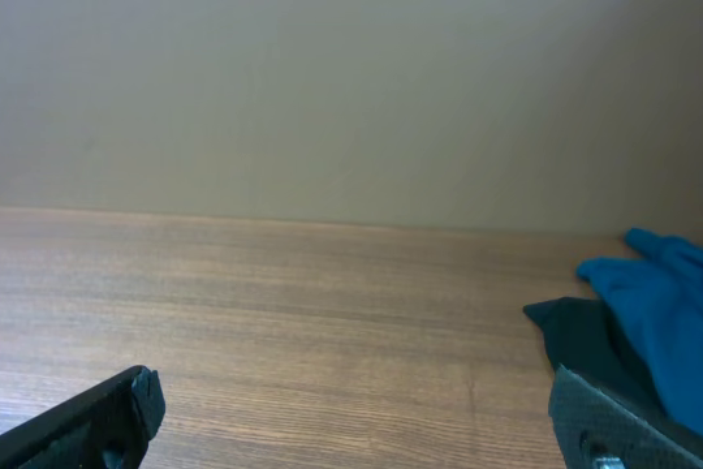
(1) left/right distance from the fingertips to the black garment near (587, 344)
Reply in plain English.
Solution: Close to 201 millimetres right.
(2) Does the TCP fall short of the black garment after 100 millimetres along its heading?
Solution: yes
